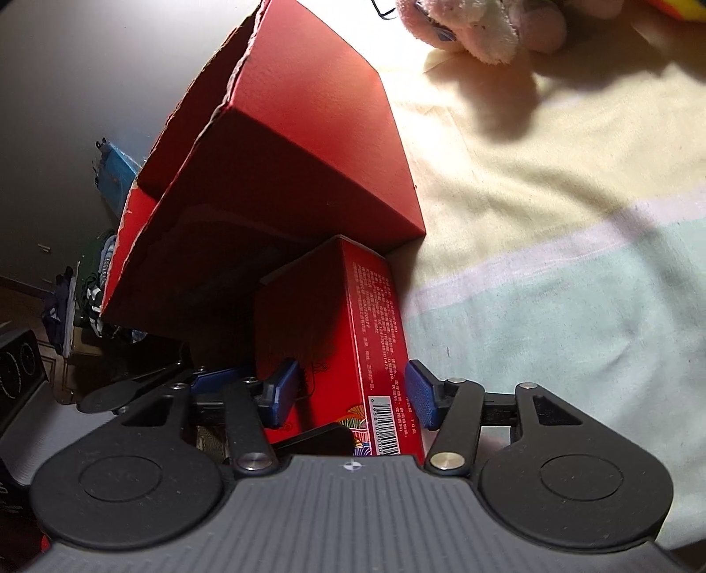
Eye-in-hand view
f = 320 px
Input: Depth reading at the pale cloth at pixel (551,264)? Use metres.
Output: 0.131 m
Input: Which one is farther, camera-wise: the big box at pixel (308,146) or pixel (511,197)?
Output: pixel (511,197)
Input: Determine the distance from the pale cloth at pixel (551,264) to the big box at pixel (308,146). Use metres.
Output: 0.118 m
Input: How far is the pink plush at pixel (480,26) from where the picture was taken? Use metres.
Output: 0.127 m
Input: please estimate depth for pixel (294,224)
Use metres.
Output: 0.162 m
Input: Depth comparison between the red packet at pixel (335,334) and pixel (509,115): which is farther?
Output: pixel (509,115)
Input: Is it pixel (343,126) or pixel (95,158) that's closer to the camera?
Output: pixel (343,126)
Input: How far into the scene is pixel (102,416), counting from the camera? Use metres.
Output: 0.133 m
